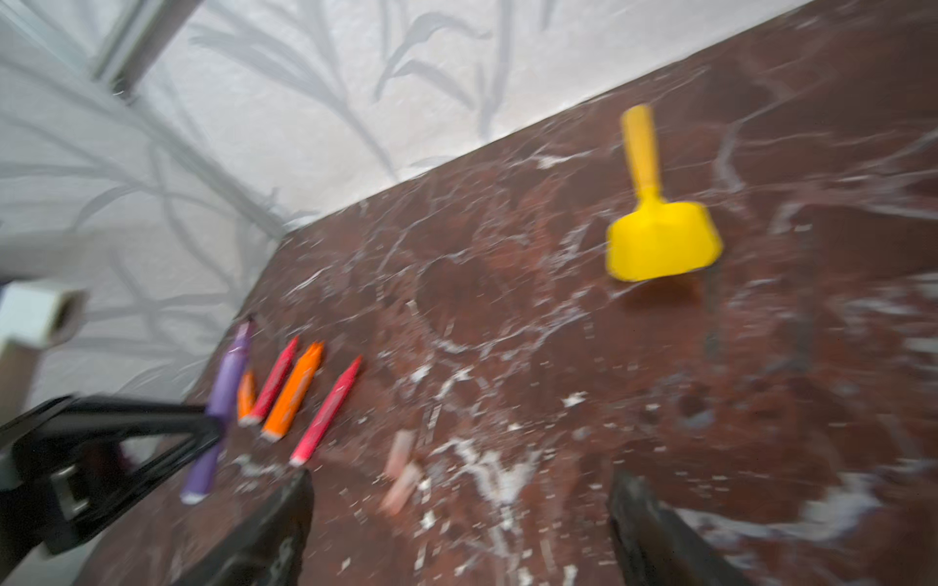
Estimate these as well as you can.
1. Horizontally in the image, is the red pen at (x=314, y=434) on the left or the right of the yellow shovel?
left
2. In the picture, is the yellow shovel further left or further right than the purple pen at (x=223, y=399)?
right
3. In the image, should the red pen at (x=314, y=434) move up or down to reach the yellow shovel?
up
4. If the purple pen at (x=223, y=399) is the reference, is the red pen at (x=314, y=434) closer to the camera or farther away?
farther
5. Please state whether the purple pen at (x=223, y=399) is down or up from the yellow shovel in the image frame.
down
